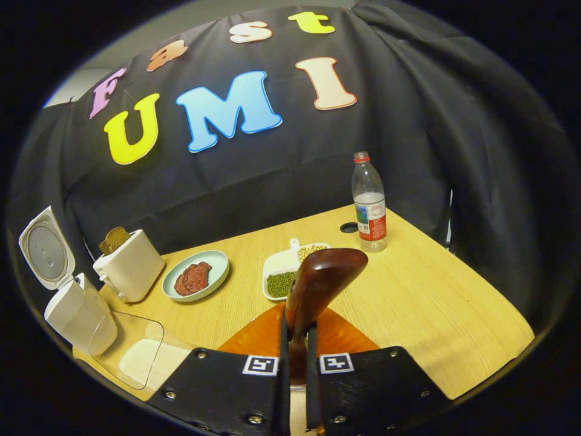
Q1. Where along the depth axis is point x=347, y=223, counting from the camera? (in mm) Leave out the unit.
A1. 512

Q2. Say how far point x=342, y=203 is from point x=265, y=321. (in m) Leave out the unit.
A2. 0.640

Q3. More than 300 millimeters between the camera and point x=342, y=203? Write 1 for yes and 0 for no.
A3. 1

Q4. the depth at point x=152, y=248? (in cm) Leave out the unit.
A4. 50.3

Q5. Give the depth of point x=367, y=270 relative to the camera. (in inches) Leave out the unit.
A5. 12.8

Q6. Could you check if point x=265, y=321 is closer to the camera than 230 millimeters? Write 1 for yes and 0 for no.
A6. 1

